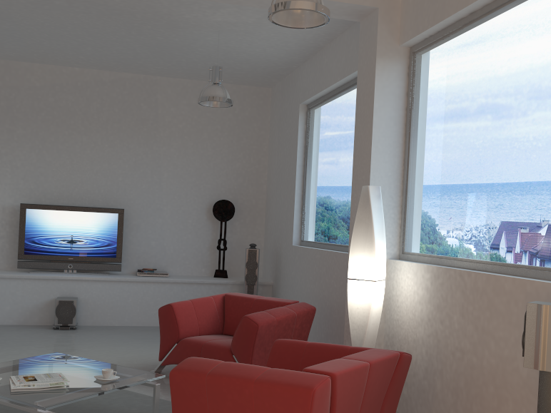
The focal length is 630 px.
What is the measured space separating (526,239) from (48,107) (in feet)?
22.8

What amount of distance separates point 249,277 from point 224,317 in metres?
2.33

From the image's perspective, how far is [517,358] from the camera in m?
3.64

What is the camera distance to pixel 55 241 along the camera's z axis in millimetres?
8497

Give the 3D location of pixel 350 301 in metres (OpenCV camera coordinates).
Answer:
(0.58, 0.73, 4.87)

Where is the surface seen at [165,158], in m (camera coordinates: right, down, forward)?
(-1.58, -0.69, 9.15)

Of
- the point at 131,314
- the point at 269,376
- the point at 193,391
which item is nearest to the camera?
the point at 269,376

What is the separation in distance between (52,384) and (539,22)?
3.80 metres

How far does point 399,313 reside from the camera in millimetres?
5094

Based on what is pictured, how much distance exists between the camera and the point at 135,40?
7.37 m

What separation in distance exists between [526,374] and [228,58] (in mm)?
5596

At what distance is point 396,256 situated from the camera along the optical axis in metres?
5.38

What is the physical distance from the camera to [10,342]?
22.7 feet

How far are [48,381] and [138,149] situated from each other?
17.4 ft

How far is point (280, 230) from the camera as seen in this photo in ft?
28.4

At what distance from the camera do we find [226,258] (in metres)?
9.35

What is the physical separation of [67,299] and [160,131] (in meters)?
2.75

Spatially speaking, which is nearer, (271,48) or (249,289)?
(271,48)

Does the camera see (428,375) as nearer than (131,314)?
Yes

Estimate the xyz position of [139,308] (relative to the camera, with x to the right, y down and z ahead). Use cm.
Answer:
(-183, 137, 842)

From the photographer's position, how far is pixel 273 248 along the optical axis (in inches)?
352

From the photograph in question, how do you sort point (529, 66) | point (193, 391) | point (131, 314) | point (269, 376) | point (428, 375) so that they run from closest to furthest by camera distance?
point (269, 376)
point (193, 391)
point (529, 66)
point (428, 375)
point (131, 314)

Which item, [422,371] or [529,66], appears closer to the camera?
[529,66]
